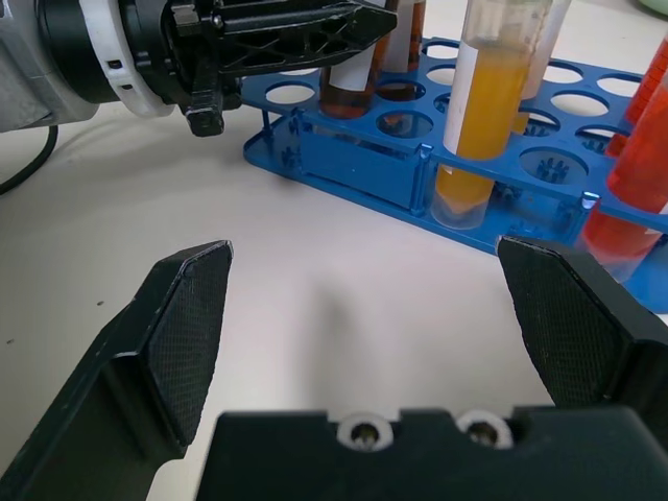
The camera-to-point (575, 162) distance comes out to 179 mm.
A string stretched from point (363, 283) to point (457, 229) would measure 56 mm.
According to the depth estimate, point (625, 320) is 63 mm from the camera.
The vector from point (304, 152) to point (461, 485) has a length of 198 mm.
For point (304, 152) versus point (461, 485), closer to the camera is point (461, 485).
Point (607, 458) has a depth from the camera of 43 mm.
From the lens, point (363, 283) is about 187 mm away.
